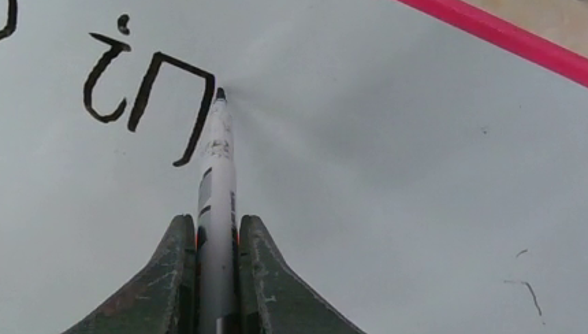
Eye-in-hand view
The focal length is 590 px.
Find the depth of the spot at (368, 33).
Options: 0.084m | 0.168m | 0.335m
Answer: 0.168m
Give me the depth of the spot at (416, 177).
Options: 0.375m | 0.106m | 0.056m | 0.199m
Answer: 0.199m
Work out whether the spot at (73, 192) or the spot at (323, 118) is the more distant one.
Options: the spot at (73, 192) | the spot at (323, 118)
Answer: the spot at (73, 192)
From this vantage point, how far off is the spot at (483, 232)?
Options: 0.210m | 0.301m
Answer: 0.210m
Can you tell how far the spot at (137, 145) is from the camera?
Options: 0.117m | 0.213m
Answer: 0.213m
